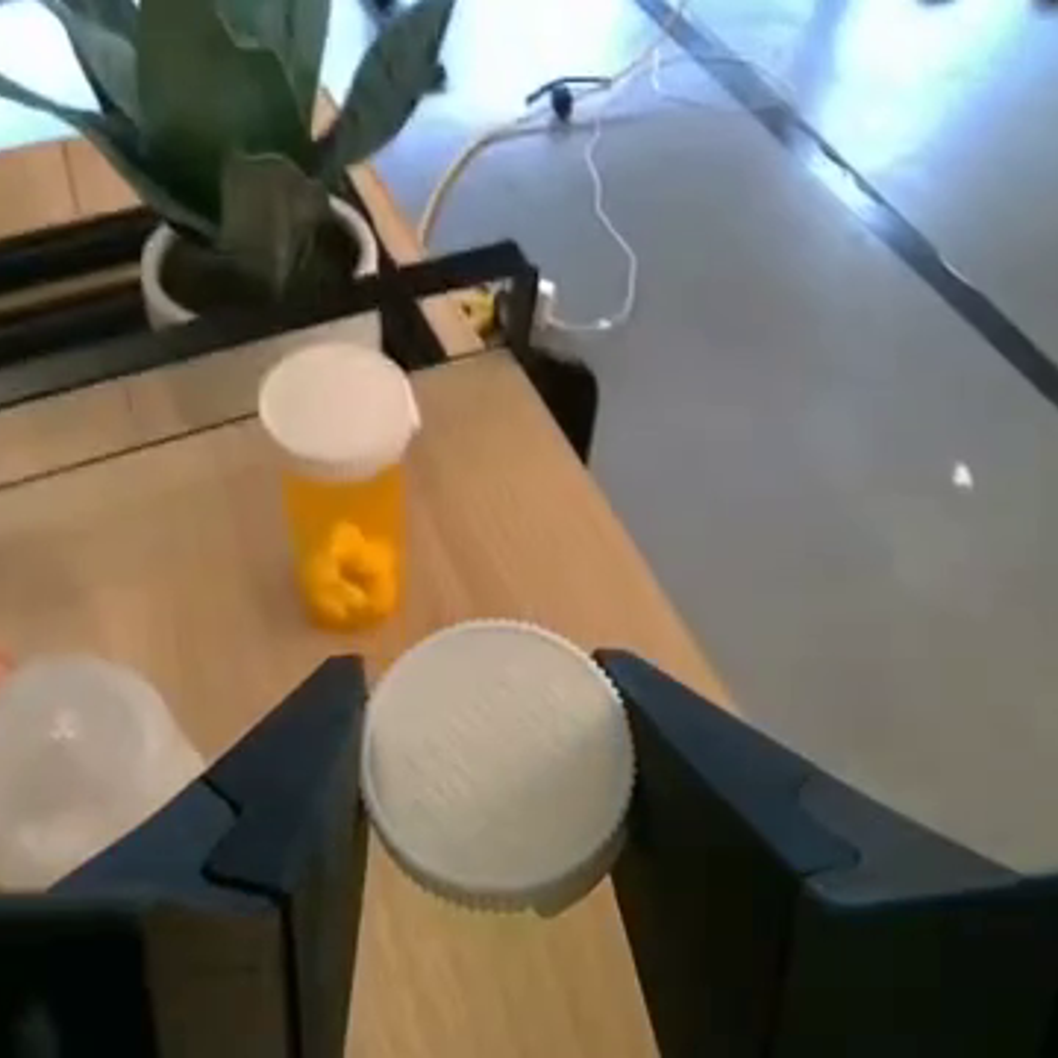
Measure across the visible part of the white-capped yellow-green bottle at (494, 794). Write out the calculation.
Physical size ≈ 2.7 cm
Endpoints: (483, 909), (511, 620)
Apparent size = √((511 - 483)² + (909 - 620)²) = 290 px
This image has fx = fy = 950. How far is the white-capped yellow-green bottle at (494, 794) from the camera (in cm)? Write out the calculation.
Depth = focal length × physical size / apparent size = 950 × 2.7 / 290 = 8.8 cm
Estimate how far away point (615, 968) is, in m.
0.167
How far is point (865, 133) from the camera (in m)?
2.021
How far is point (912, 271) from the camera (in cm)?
176.0
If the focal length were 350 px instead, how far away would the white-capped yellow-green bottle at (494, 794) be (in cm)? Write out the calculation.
Depth = focal length × physical size / apparent size = 350 × 2.7 / 290 = 3.3 cm
